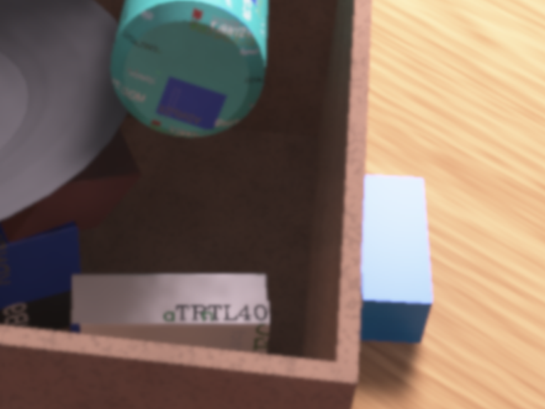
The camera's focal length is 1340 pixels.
The camera depth at point <160, 214> is 72 centimeters.
Seen from the camera, the block near <394, 261> lies further off than the jar near <194, 24> by about 16 centimeters.
The depth of point <423, 74> is 80 centimeters.
